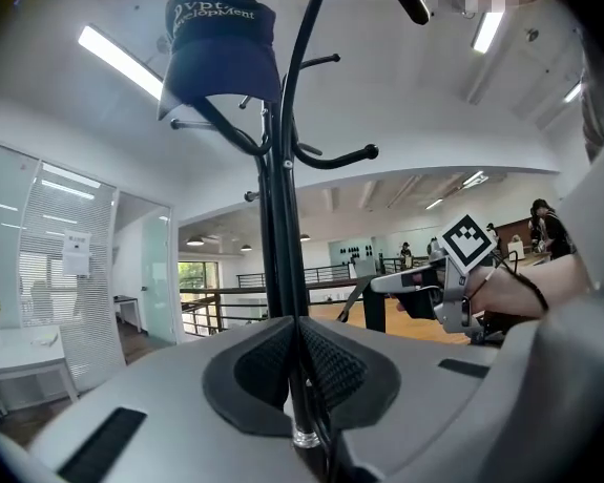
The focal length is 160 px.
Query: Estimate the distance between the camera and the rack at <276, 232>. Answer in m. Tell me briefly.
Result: 0.162 m.
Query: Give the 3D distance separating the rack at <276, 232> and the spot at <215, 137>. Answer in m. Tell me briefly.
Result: Looks like 2.949 m.
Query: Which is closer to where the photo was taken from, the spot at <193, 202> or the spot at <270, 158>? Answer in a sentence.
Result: The spot at <270, 158> is in front.
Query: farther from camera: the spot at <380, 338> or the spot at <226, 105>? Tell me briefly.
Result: Probably the spot at <226, 105>.
